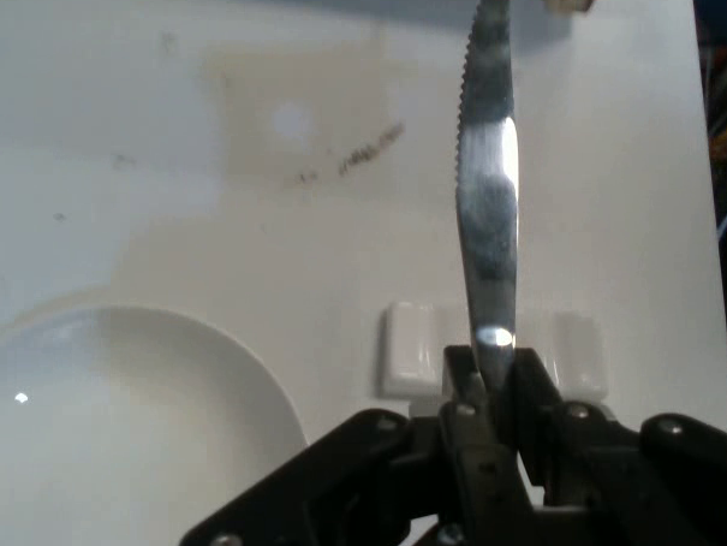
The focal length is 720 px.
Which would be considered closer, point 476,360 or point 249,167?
point 476,360

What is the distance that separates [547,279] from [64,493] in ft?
0.80

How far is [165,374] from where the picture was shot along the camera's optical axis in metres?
0.33

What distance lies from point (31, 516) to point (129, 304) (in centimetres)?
10.0

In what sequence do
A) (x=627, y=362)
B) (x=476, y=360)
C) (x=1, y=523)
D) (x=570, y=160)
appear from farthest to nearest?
(x=570, y=160), (x=627, y=362), (x=1, y=523), (x=476, y=360)

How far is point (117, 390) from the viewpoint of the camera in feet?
1.07

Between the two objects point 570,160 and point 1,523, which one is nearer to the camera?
point 1,523

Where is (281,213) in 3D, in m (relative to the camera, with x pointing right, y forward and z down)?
(-0.042, 0.372, -0.031)

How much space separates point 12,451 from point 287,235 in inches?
6.16

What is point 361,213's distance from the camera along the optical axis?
0.38m

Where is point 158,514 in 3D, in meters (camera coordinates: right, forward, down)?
(-0.087, 0.309, 0.102)

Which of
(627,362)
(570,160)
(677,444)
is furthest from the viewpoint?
(570,160)

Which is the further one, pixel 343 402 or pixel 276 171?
pixel 276 171

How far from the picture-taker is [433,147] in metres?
0.39

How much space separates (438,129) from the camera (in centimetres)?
39.6

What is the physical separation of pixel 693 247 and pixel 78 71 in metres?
0.34

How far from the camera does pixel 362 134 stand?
0.39m

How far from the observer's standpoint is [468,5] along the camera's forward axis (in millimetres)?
425

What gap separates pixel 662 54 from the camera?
42.3 centimetres

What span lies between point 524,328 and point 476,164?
0.17 m

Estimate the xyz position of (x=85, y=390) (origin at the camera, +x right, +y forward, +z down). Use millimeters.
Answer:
(-123, 324, 52)

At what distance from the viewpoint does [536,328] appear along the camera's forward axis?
0.34 metres

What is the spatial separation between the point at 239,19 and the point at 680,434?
35.3cm
